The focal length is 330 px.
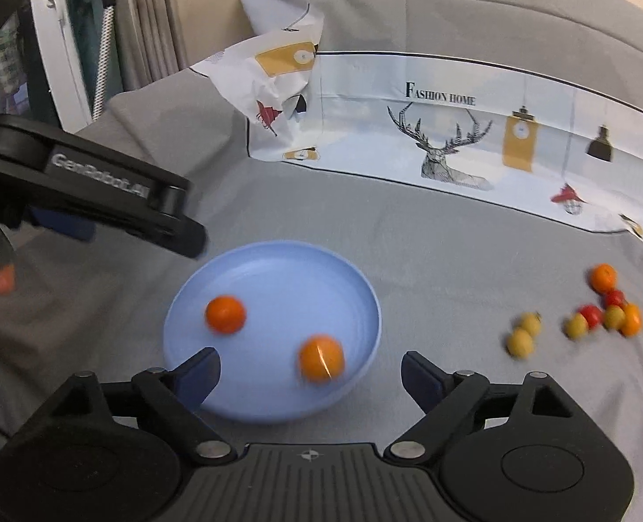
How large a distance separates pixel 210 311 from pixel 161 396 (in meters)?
0.22

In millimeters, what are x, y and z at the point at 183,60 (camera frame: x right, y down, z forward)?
(-429, -645, 844)

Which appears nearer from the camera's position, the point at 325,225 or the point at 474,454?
the point at 474,454

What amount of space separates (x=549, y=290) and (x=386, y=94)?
43.0cm

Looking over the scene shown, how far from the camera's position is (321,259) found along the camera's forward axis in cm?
34.4

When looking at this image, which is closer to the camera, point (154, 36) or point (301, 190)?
point (301, 190)

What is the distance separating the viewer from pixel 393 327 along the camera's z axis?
0.30m

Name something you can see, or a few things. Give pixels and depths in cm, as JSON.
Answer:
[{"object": "blue plate", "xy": [270, 263], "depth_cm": 35.1}, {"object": "printed white sheet", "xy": [469, 126], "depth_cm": 51.6}, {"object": "wrapped orange", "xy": [321, 359], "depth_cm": 24.5}]

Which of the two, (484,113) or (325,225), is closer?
(325,225)

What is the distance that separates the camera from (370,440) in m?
0.22

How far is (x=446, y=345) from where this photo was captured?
0.28m

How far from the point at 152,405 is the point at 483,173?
1.880 feet

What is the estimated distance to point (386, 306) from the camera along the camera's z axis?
32.5 centimetres

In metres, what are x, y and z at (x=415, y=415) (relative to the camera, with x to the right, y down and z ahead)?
(0.077, 0.123, 0.237)

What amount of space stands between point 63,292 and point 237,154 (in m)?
0.34

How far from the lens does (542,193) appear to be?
0.46 meters

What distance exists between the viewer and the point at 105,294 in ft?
1.00

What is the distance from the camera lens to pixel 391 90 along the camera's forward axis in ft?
1.76
